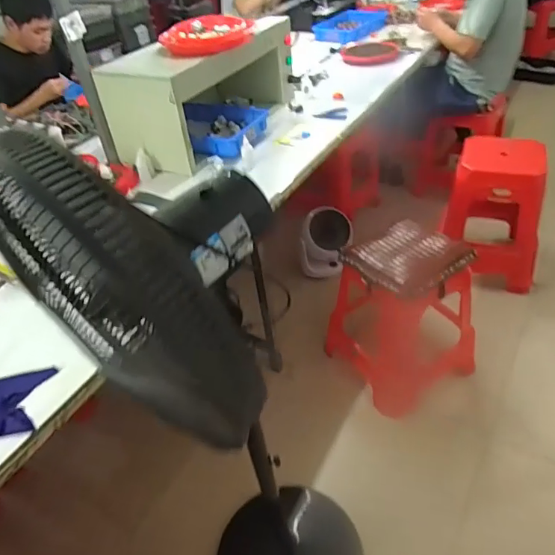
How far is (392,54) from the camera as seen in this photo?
7.334ft

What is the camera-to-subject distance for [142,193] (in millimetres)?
1398

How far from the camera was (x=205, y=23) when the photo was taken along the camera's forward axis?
145.3 cm

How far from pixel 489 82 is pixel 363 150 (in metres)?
0.79

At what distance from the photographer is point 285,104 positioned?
70.23 inches

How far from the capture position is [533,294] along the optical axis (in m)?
2.08

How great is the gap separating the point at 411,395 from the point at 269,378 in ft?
1.77

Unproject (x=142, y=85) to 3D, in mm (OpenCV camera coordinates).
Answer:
(-426, -605, 1466)

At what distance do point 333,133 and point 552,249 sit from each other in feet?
4.63

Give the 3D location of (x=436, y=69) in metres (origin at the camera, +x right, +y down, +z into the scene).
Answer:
(0.776, -1.016, 2.269)

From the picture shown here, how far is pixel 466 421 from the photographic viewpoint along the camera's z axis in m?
1.68

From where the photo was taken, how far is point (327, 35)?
98.42 inches

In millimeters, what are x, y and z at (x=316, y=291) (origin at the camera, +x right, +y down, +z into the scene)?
(189, 69, 2266)

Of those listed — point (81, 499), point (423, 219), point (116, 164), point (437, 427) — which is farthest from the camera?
point (423, 219)

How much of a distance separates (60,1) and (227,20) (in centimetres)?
47.3

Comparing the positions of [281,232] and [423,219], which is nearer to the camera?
[281,232]

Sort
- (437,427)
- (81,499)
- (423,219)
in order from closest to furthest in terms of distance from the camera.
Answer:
1. (437,427)
2. (81,499)
3. (423,219)

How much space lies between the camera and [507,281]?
6.840 feet

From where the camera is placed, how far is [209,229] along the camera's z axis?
569 millimetres

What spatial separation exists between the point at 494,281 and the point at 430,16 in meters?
1.34

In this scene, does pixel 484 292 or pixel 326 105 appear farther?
pixel 484 292

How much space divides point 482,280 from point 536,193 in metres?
0.43

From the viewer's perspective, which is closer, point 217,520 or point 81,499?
point 81,499
